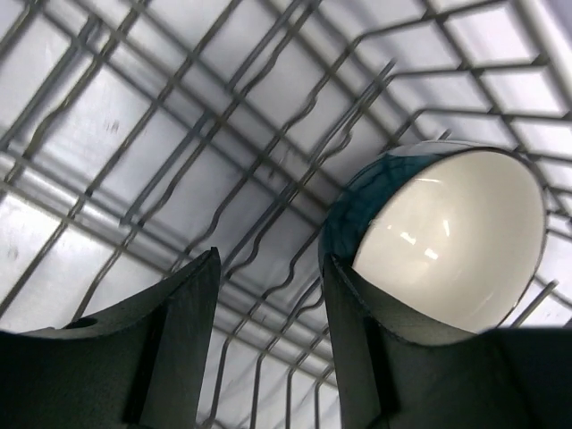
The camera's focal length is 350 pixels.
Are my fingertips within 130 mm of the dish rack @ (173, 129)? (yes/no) yes
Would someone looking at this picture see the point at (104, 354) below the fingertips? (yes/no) yes
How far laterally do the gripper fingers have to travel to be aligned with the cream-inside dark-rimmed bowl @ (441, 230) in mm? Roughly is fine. right: 87 mm
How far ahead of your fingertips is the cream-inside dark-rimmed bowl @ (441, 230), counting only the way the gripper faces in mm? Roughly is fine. 29 mm
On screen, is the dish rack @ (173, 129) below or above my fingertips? above
